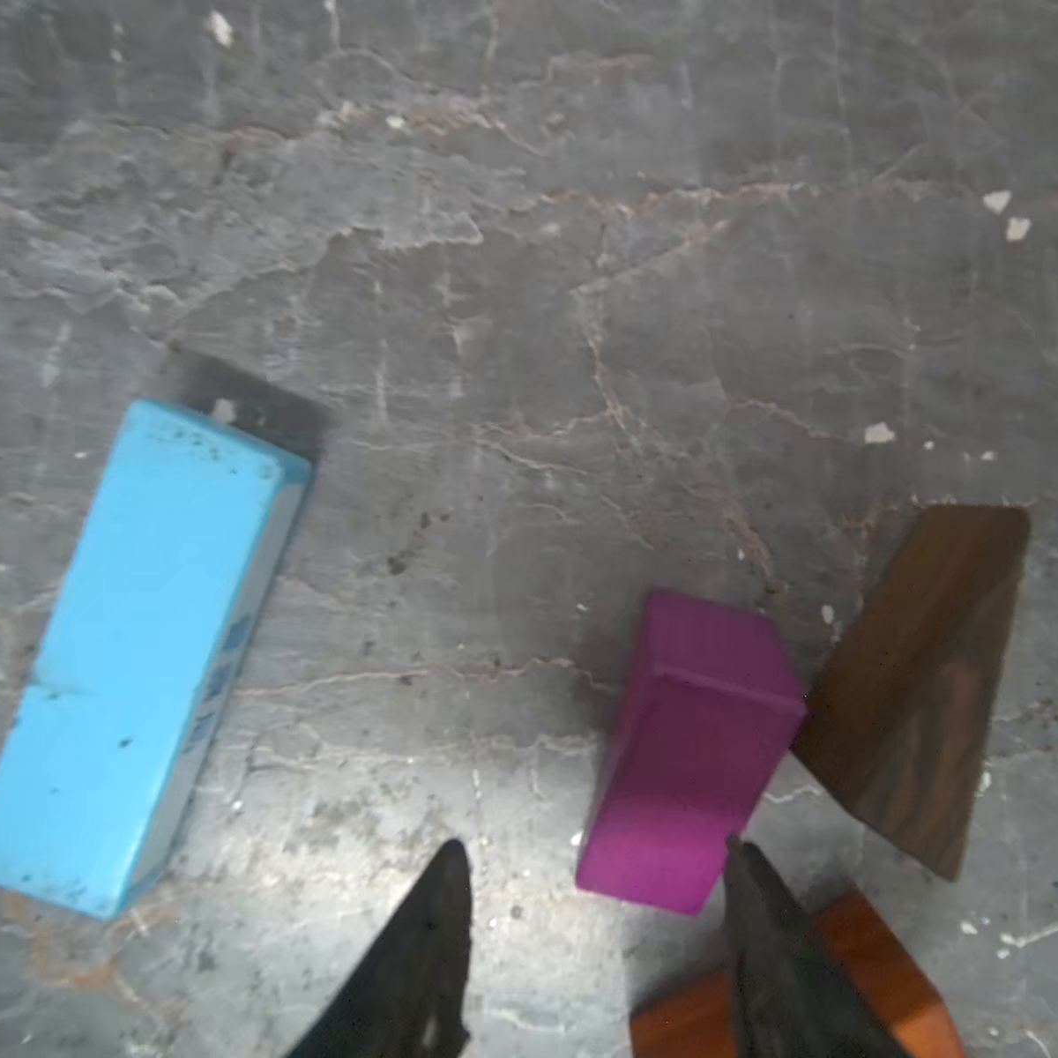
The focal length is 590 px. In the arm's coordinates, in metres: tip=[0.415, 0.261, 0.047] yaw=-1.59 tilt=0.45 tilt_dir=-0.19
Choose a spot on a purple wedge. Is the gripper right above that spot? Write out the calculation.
Purple wedge: at (689, 742)
Where the gripper would land: (605, 817)
Error right in the picture ≈ 0.015 m
Error up in the picture ≈ 0.015 m
Picture right, in the arm's axes = (cos(yaw), sin(yaw)) = (cos(-1.59), sin(-1.59)) = (-0.019, -1.000)
Picture up, in the arm's axes = (-sin(yaw), cos(yaw)) = (1.000, -0.019)
Move = error right × picture right + error up × picture up = 0.015 × (-0.019, -1.000) + 0.015 × (1.000, -0.019) = (0.015, -0.015) m
New position = tip + move = (0.415, 0.261) + (0.015, -0.015) = (0.430, 0.246) m
Length of the move = √(0.015² + (-0.015)²) = 0.021 m
Lined up (within 0.02 m)? 0.021 ≥ 0.02, so no
